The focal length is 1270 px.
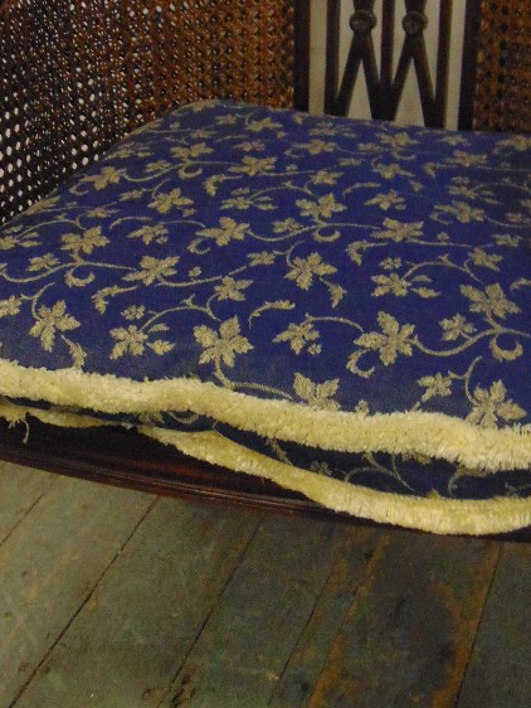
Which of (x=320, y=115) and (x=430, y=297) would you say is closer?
(x=430, y=297)

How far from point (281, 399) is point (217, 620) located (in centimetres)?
63

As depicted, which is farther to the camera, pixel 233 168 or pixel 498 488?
pixel 233 168

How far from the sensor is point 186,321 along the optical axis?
95 centimetres

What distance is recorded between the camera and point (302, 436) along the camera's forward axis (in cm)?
90

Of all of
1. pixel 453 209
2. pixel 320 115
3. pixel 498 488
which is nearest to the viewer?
pixel 498 488

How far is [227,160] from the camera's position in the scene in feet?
3.90

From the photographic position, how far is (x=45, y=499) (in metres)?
1.68

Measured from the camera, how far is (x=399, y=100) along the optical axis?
143 centimetres

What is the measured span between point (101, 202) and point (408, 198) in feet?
0.89

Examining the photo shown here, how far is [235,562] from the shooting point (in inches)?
61.3

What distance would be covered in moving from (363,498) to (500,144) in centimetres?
47

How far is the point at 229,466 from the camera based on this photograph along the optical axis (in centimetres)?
97

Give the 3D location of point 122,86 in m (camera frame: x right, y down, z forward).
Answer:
(-0.15, -0.28, 1.33)

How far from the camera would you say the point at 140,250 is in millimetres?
1035

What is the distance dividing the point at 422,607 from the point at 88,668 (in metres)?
0.38

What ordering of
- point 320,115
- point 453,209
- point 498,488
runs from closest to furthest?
point 498,488 → point 453,209 → point 320,115

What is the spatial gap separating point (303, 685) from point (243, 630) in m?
0.11

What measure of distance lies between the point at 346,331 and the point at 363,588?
66 cm

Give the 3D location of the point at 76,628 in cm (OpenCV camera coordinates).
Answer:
(-21, 31, 146)

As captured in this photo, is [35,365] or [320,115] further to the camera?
[320,115]

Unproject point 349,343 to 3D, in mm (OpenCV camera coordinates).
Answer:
(60, -8, 911)

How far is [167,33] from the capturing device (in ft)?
4.42
